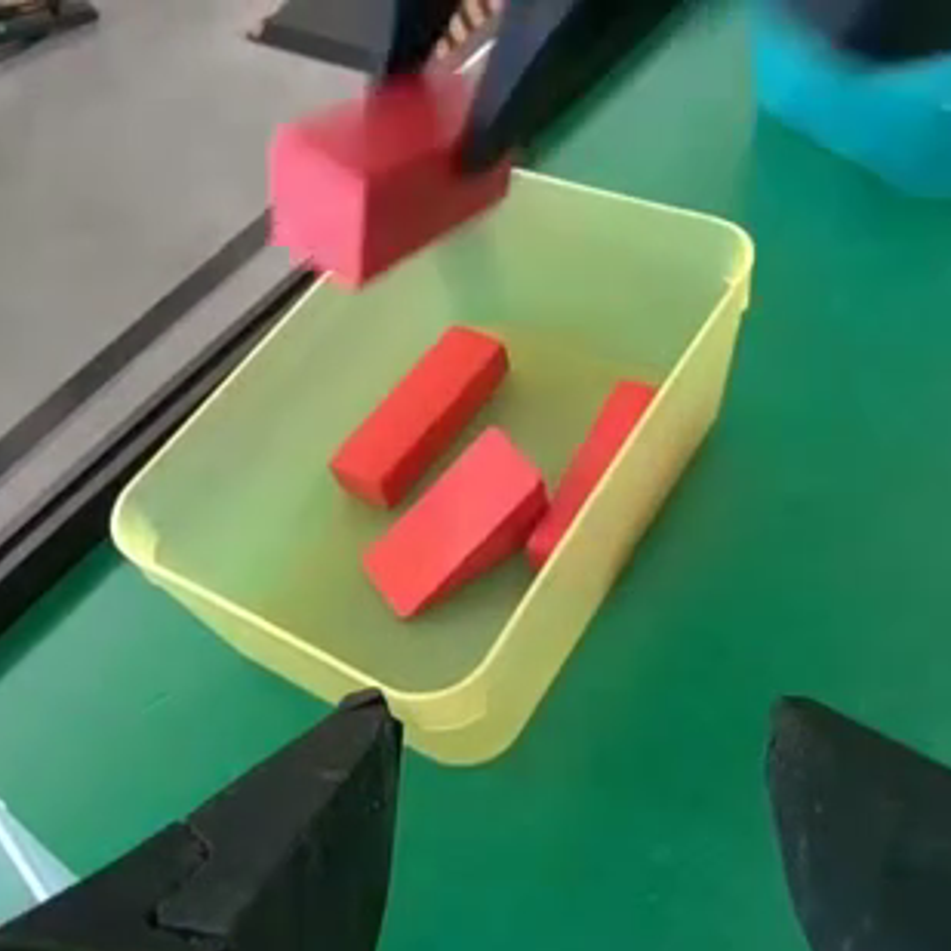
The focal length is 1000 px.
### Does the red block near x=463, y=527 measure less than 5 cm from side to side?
Yes

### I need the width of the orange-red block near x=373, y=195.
My estimate is 4.9 cm.

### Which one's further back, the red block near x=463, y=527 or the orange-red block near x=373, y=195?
Looks like the red block.

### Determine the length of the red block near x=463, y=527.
It's 6.4 cm long.

